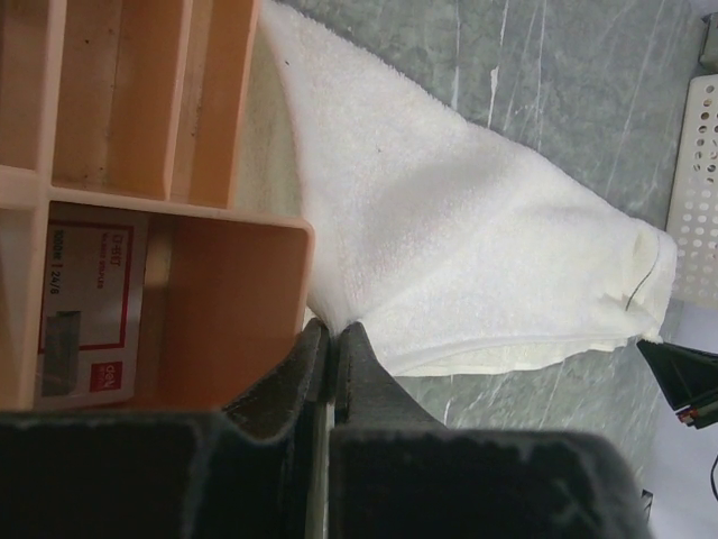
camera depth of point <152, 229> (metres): 0.18
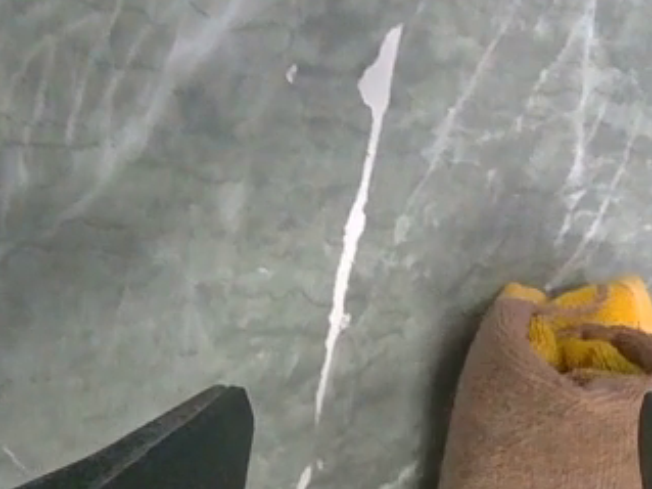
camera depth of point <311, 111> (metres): 0.21
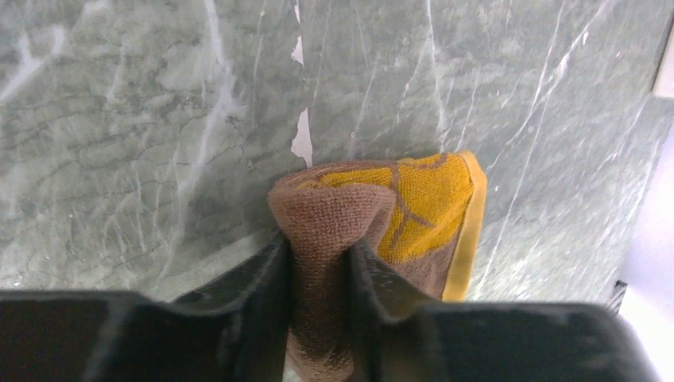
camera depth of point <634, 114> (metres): 0.39
